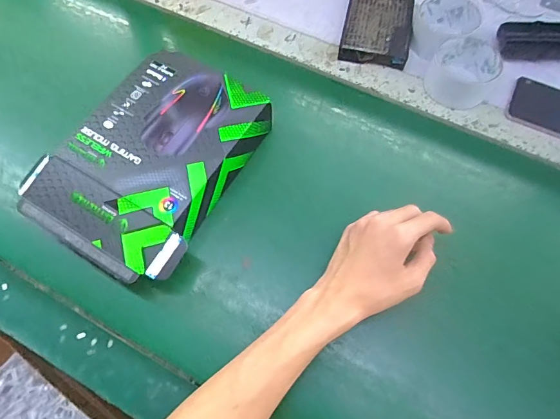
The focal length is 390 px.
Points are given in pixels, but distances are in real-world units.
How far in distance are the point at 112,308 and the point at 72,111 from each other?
0.884 feet

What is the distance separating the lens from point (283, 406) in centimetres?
37.6

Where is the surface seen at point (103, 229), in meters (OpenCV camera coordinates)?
(-0.174, 0.019, 0.384)

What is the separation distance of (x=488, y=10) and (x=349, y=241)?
0.421m

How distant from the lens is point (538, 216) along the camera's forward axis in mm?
435

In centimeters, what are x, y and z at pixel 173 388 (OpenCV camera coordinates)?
(-10.0, 16.9, 36.6)

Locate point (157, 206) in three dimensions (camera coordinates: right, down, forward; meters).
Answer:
(-0.121, -0.003, 0.384)

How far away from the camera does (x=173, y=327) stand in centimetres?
39.1

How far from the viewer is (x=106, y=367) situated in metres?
0.373

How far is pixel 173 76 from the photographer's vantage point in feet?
1.461

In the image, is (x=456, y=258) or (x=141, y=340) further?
(x=456, y=258)

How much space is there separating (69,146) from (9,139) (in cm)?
14.2

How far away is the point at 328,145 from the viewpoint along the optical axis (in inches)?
18.81

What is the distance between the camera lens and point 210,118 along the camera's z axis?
423mm

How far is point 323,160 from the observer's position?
1.550 ft

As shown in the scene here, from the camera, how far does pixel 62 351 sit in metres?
0.376

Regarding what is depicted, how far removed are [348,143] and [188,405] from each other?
332mm

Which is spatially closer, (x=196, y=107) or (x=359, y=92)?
(x=196, y=107)

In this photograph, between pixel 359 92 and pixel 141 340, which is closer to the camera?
pixel 141 340

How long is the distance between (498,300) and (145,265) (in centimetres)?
36.6

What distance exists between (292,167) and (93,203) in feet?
0.729

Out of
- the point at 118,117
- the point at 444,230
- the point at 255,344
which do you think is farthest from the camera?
the point at 118,117

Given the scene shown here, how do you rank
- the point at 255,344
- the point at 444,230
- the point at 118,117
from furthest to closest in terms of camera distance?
the point at 118,117 > the point at 444,230 > the point at 255,344
